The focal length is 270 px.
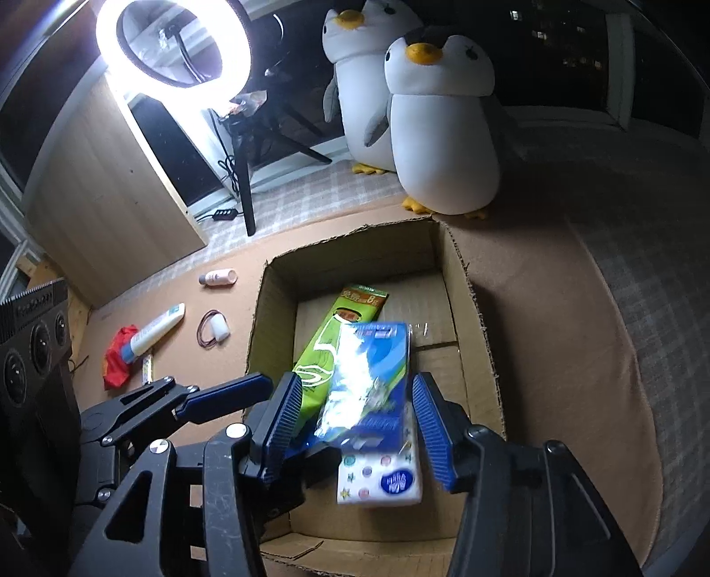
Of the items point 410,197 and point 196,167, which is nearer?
point 410,197

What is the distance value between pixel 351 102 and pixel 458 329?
1.030 ft

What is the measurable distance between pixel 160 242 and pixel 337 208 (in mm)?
363

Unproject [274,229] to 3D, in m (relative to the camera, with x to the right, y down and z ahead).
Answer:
(-0.126, -0.118, 0.393)

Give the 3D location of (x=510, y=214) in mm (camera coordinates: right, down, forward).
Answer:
(180, -109, 271)

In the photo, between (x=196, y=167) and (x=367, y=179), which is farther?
(x=196, y=167)

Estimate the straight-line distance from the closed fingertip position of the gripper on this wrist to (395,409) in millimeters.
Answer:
66

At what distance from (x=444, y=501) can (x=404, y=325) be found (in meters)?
0.146

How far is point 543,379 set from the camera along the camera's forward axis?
182 millimetres

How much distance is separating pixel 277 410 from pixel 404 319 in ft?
0.566

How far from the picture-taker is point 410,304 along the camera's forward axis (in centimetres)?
25.0

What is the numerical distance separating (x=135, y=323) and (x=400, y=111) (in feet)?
1.892

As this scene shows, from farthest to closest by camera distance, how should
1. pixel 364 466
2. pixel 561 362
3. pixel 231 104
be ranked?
pixel 231 104 → pixel 561 362 → pixel 364 466

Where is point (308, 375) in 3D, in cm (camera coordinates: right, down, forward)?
(-4.0, 5.6, 21.9)

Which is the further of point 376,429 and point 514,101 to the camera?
point 514,101

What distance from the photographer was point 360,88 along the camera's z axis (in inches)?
10.28

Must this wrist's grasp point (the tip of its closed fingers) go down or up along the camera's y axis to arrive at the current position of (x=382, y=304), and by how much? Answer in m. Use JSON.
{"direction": "up", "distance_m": 0.039}

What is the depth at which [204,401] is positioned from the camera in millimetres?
129

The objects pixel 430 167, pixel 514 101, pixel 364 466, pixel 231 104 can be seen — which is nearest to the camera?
pixel 364 466

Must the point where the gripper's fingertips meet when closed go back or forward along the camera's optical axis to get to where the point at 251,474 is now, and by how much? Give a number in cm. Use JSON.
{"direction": "back", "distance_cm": 6.6}

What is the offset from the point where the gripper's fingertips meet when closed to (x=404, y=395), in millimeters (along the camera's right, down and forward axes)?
(33, 26, 57)

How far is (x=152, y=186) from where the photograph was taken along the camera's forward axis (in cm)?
33.9

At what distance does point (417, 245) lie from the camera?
241 millimetres

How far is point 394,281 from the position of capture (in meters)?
0.268

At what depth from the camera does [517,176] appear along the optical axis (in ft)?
0.978

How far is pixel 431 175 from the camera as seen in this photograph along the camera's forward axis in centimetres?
23.8

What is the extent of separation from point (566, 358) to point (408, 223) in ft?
0.601
